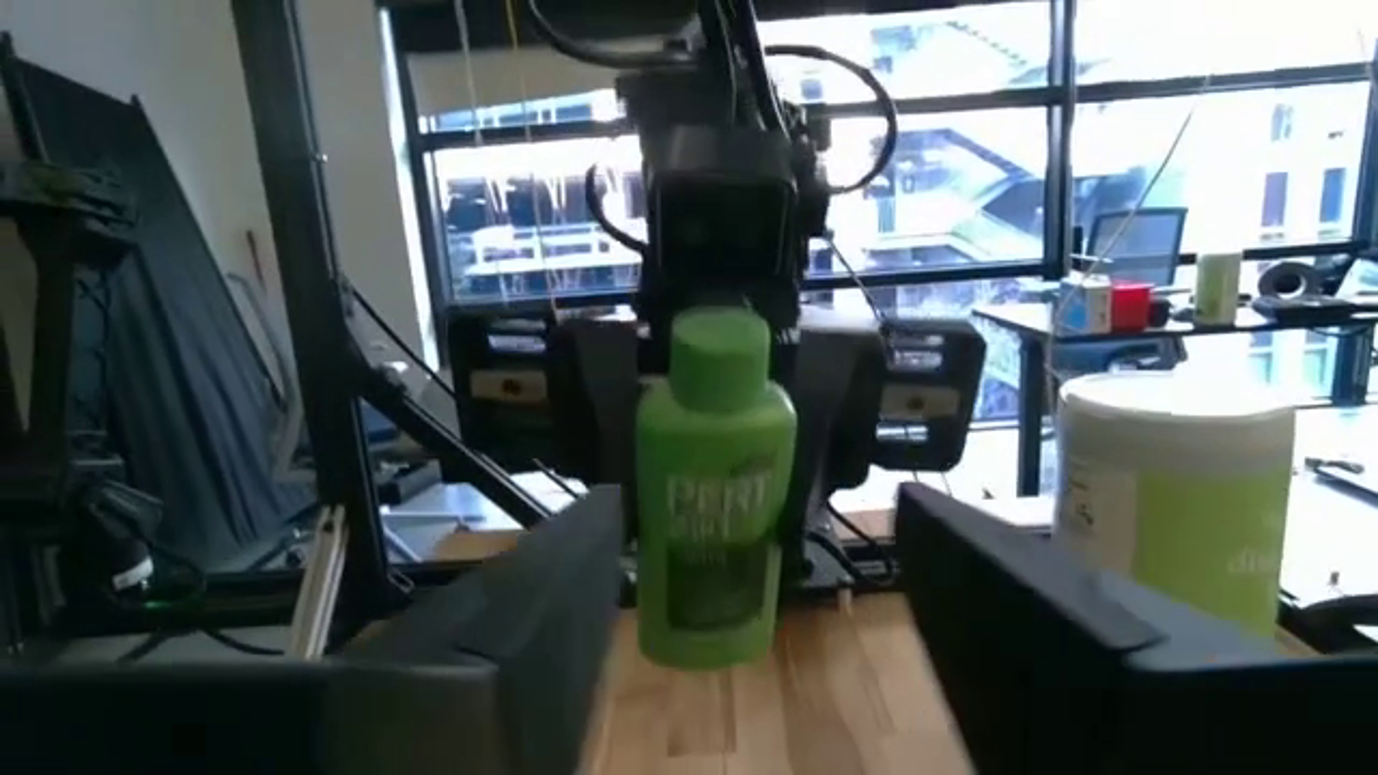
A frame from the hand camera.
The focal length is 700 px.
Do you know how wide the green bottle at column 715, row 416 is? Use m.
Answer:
0.035
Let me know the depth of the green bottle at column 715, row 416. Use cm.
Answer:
15.3
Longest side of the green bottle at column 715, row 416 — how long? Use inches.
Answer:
3.6
